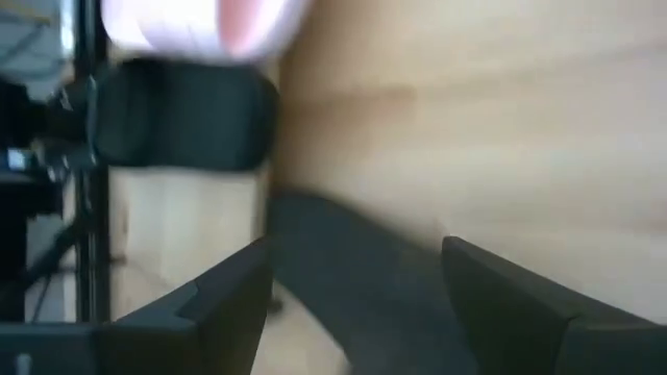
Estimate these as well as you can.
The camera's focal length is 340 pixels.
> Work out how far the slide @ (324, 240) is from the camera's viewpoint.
Approximately 260 mm.
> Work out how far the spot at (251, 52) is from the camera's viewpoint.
Approximately 227 mm.
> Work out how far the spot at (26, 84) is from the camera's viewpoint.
Approximately 449 mm.
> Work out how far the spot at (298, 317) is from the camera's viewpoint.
Approximately 292 mm.
